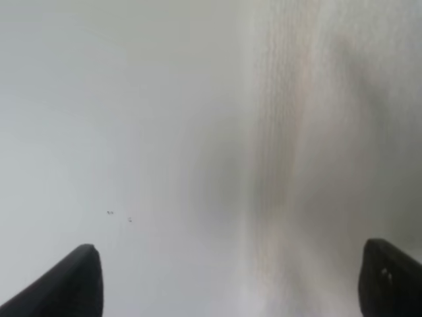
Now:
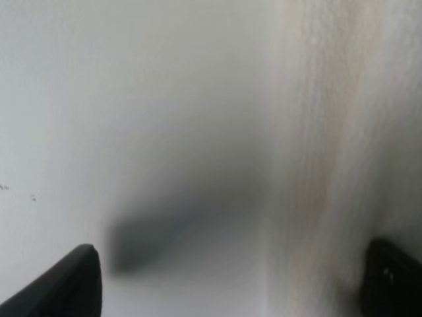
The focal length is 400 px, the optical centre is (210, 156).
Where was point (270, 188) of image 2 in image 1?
[289, 207]
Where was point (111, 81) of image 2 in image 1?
[179, 134]
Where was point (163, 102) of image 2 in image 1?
[213, 147]
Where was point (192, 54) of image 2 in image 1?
[233, 115]
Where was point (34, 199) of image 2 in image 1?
[122, 218]
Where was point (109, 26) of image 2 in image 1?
[179, 99]
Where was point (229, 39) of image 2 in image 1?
[257, 105]
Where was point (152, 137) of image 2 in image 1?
[205, 172]
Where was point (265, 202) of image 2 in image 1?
[286, 217]
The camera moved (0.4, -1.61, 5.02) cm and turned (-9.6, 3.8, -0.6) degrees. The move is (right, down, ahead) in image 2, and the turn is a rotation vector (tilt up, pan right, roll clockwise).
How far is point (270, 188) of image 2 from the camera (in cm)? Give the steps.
In image 1: (289, 207)
Lens distortion: small
With the camera's turn undone = (289, 207) rotated by (9.6, -3.8, 0.6) degrees = (261, 140)
Disparity in y = 140 - 188 = -48 px
Pixels from centre = 140 - 156 = -16 px
Depth = (focal length × move down - pixels from centre × move ahead) / disparity = (400 × (-1.61) - (-16) × 5.02) / (-48) = (-644 - (-80.32)) / (-48) = -563.68 / (-48) = 11.7 cm
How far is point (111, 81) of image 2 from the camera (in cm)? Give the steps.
In image 1: (179, 134)
Lens distortion: small
With the camera's turn undone = (179, 134) rotated by (9.6, -3.8, 0.6) degrees = (152, 65)
Disparity in x = 152 - 111 = 41 px
Pixels from centre = 152 - 210 = -58 px
Depth = (focal length × move right - pixels from centre × move ahead) / disparity = (400 × 0.4 - (-58) × 5.02) / 41 = (160 - (-291.16)) / 41 = 451.16 / 41 = 11.0 cm
